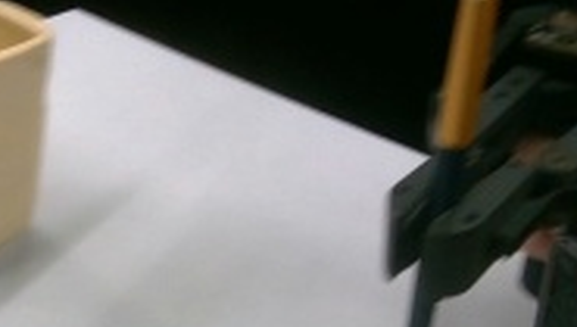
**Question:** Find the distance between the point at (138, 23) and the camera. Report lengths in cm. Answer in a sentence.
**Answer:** Measured from the camera, the point at (138, 23) is 122.2 cm away.

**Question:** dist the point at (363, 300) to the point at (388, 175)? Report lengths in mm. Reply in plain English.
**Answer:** Straight-line distance, the point at (363, 300) to the point at (388, 175): 151 mm.

